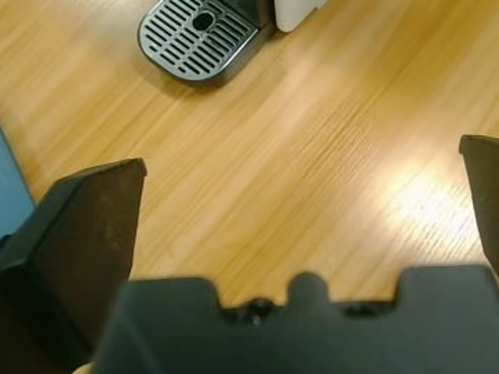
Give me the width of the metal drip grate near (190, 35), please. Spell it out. eighty-one millimetres
